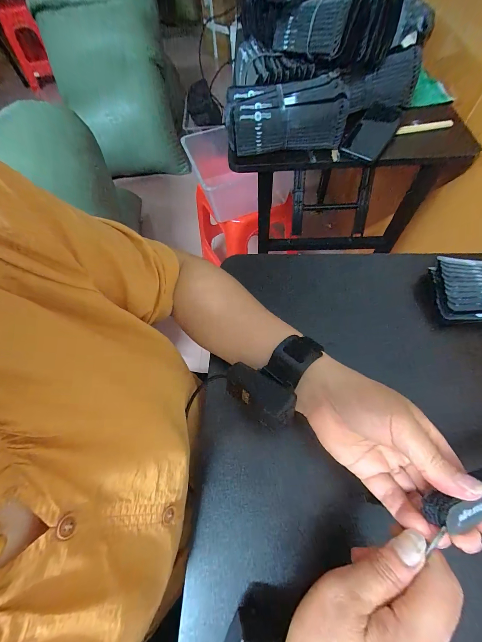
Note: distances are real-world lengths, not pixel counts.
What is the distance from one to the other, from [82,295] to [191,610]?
320 millimetres

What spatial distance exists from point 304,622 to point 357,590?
38 mm

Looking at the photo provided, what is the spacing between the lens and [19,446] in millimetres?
153

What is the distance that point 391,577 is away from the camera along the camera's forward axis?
0.163 meters

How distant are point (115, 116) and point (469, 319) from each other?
6.374ft

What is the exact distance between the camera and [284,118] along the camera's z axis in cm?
46.7

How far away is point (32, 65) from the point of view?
1.703 m

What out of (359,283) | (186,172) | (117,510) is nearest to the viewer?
(117,510)

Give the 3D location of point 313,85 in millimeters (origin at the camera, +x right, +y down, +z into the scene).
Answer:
(126, -405, 449)

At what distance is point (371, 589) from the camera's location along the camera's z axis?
15.9 centimetres

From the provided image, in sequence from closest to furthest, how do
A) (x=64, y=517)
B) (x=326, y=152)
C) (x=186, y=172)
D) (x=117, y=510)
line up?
(x=64, y=517) → (x=117, y=510) → (x=326, y=152) → (x=186, y=172)

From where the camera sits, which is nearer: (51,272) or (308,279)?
(51,272)

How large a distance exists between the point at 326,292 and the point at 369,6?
0.491 meters

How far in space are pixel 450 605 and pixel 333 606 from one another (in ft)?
0.215

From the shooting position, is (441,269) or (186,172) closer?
(441,269)

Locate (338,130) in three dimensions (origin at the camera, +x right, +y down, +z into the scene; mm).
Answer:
(179, -351, 479)

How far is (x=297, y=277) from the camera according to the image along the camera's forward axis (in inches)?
16.46

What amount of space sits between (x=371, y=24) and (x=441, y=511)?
0.708m

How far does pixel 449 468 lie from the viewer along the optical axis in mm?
179

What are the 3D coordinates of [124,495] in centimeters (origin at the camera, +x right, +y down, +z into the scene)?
(-9.2, 13.8, 20.5)

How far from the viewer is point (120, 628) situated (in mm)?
169

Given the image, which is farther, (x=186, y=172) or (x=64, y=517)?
(x=186, y=172)

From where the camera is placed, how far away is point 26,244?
0.164 m
